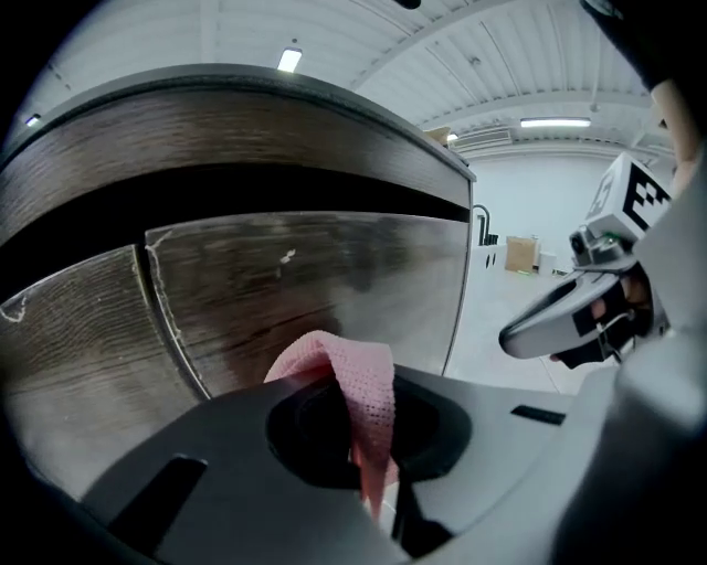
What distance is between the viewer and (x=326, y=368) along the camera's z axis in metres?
0.08

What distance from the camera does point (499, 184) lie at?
273.5 cm

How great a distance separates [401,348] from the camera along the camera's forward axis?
0.640ft

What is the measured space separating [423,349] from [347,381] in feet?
0.69

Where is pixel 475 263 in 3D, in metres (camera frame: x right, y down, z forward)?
(0.710, -0.115, 0.873)

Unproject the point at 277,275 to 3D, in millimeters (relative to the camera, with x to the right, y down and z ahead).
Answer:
(-45, -4, 91)

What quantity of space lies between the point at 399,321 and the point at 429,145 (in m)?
0.20

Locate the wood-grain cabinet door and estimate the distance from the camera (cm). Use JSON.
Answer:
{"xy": [319, 298], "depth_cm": 11.2}

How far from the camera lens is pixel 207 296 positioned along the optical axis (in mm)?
69

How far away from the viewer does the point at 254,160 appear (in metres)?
0.07

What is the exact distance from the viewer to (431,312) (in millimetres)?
225

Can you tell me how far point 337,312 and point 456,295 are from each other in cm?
25.1

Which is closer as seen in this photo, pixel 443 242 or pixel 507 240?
pixel 443 242

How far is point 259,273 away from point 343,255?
56 mm

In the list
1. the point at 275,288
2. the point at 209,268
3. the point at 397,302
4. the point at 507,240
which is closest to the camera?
the point at 209,268

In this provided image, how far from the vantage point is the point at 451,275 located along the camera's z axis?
0.24m

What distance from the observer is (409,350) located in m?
0.21

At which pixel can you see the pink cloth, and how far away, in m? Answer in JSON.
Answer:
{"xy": [356, 385], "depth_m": 0.068}

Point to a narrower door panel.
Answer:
[76,343]

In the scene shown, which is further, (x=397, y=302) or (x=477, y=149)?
(x=477, y=149)
